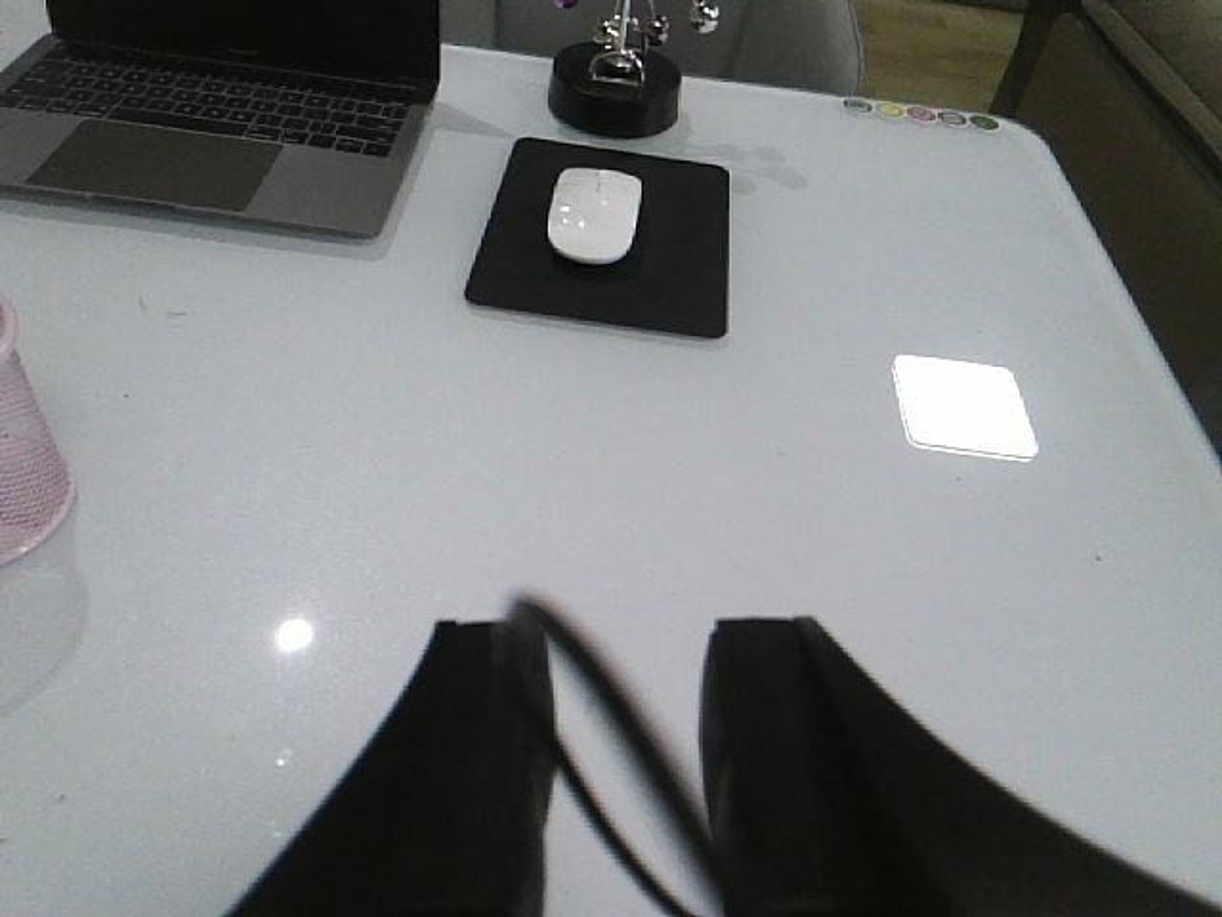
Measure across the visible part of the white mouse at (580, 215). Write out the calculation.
Actual size ≈ 5.7 cm
Edges: (548, 211), (636, 222)
Size in pixels = sqrt((636 - 548)^2 + (222 - 211)^2) = 89 px
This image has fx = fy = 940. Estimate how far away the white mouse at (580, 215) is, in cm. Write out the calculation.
Depth = focal length * actual size / size in pixels = 940 * 5.7 / 89 = 60.2 cm
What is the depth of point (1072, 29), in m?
1.45
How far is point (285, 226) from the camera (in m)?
0.60
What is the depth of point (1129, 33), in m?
1.31
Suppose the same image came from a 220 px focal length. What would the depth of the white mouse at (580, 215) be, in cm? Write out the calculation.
Depth = focal length * actual size / size in pixels = 220 * 5.7 / 89 = 14.1 cm
